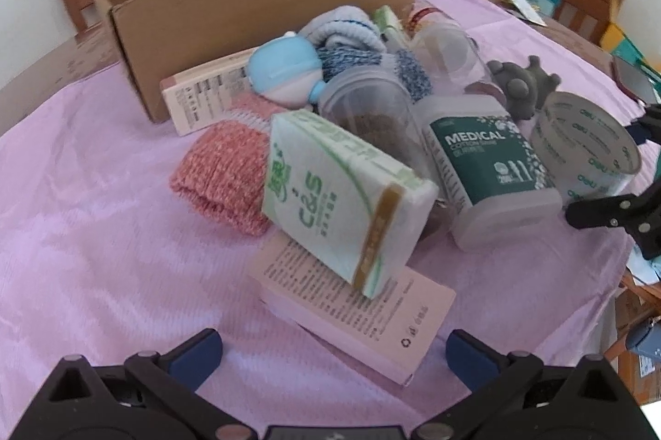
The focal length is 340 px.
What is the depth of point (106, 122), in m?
0.236
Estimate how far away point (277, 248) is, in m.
0.143
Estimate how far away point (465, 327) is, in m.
0.153
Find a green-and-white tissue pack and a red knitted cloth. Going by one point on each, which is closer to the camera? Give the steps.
Green-and-white tissue pack: pixel (350, 202), depth ≈ 10.8 cm
Red knitted cloth: pixel (222, 174), depth ≈ 16.0 cm
Comparison: 10.8 < 16.0
Answer: green-and-white tissue pack
